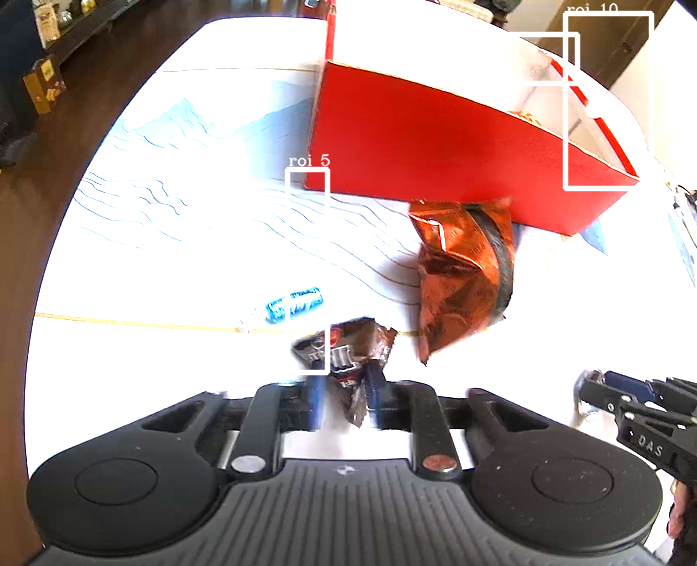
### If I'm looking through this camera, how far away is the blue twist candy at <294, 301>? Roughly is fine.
188 mm

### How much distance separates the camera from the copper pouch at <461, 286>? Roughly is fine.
171 mm

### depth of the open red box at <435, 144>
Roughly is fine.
184 mm

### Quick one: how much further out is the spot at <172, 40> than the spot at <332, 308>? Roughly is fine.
1301 mm

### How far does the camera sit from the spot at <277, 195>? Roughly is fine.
228 mm

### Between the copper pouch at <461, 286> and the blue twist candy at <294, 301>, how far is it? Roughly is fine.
96 mm

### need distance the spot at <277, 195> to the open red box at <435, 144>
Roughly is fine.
117 mm

